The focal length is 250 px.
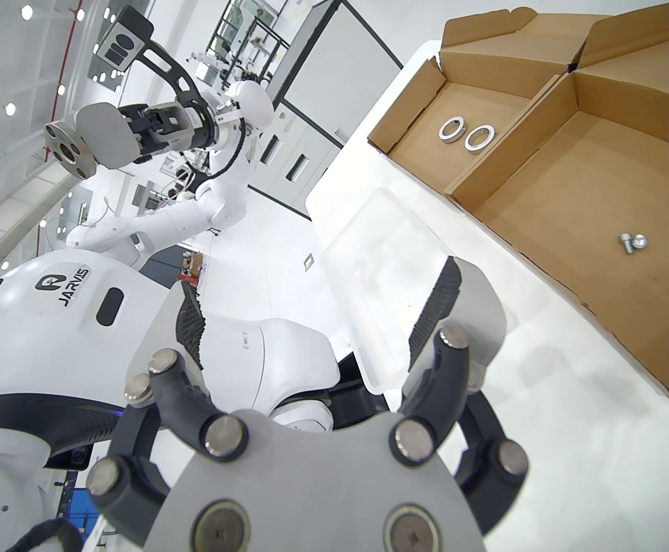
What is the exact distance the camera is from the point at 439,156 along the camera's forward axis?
1.608 feet

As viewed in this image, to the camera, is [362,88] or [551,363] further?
[362,88]

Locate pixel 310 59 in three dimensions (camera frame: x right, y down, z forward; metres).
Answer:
(-0.025, -0.720, 0.841)

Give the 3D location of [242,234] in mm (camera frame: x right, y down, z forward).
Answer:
(-1256, -527, 4108)

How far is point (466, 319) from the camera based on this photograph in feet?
0.250

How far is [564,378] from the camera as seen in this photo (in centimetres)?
24.7

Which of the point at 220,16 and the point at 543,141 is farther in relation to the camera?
the point at 220,16

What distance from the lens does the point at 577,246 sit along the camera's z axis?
0.272 m

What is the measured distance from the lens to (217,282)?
13.855ft

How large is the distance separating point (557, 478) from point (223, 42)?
6758 mm

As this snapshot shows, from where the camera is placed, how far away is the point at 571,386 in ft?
0.786

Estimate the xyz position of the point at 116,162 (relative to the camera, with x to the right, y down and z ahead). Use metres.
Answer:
(-0.203, -0.106, 0.247)

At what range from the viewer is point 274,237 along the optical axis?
2.937 meters

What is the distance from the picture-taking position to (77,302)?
1.057 feet

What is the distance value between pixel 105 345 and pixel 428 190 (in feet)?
1.918

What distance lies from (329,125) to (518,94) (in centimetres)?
73.6

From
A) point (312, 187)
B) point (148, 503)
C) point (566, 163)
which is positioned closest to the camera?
point (148, 503)

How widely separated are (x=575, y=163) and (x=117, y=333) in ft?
2.180

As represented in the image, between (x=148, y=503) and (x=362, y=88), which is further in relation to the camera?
(x=362, y=88)

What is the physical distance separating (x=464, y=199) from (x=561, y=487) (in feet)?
1.191

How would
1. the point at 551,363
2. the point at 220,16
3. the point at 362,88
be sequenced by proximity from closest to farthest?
the point at 551,363, the point at 362,88, the point at 220,16

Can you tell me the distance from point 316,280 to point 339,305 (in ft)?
4.345

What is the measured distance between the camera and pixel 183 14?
4.379m
